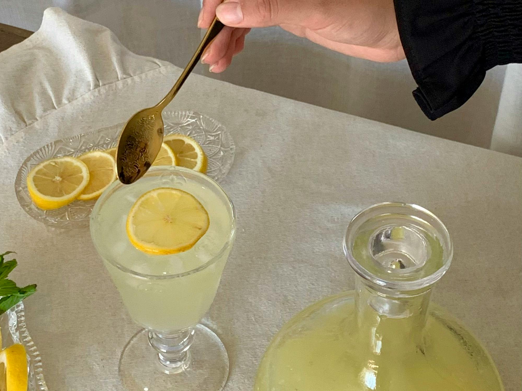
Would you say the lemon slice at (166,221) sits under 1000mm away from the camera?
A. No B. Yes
B
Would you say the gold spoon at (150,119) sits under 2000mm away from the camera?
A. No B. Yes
B
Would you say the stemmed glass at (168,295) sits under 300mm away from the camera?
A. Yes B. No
B
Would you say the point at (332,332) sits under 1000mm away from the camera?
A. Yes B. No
A
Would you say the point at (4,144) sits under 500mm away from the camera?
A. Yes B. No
B
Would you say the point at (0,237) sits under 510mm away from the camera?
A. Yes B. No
B
